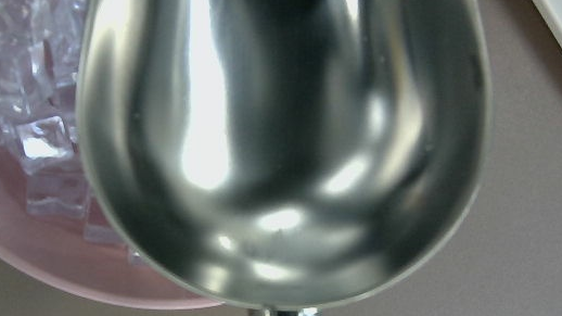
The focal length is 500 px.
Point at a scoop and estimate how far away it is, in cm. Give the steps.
Position in the image: (282, 115)
Opposite edges: (113, 220), (459, 220)
Size in the image = 459 − 113 = 346 px
True size ≈ 9.0 cm
Distance from the camera = focal length × true size / size in the image = 500 × 9.0 / 346 = 13.0 cm
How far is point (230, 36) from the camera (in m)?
0.12
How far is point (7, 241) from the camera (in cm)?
17.7
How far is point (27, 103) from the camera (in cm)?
18.7
